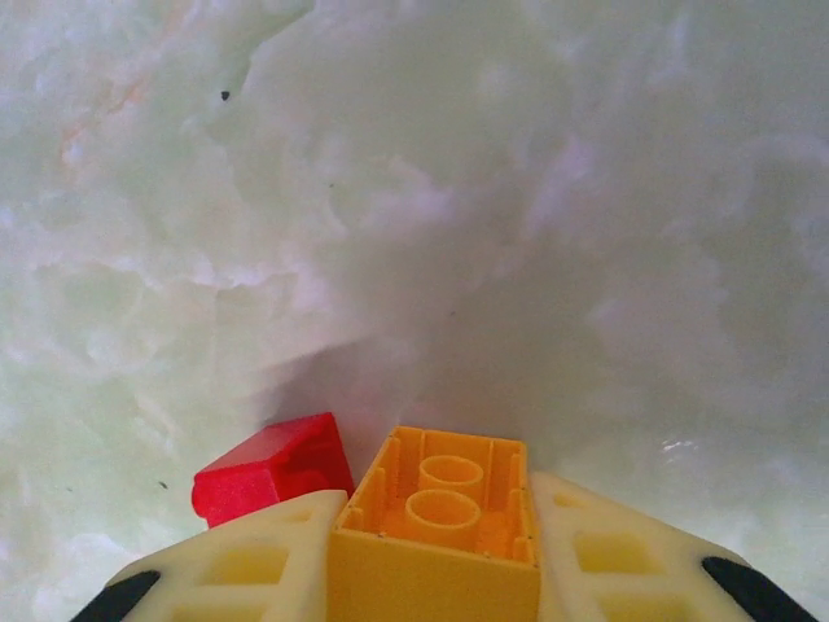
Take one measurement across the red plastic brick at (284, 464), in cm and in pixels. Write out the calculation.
True size ≈ 3.5 cm
Edges: (191, 487), (343, 451)
Size in the image = √((343 - 191)² + (487 - 451)²) = 156 px
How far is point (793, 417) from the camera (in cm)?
10.3
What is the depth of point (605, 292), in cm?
10.9
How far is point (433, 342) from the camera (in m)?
0.120
